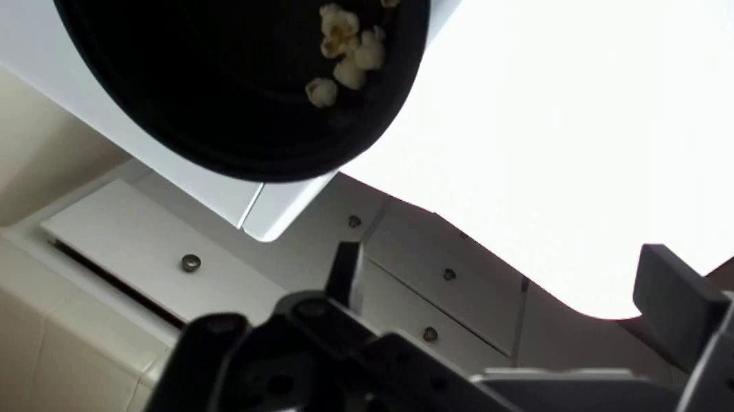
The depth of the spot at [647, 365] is one hundred thirty-four centimetres.
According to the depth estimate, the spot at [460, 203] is sixty-two centimetres from the camera.
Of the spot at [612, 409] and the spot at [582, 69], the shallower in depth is the spot at [612, 409].
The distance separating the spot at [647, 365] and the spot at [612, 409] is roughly one hundred fifty centimetres.
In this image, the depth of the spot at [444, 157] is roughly sixty centimetres.
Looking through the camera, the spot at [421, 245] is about one hundred twenty-five centimetres away.
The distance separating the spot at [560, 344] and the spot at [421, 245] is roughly forty-three centimetres.
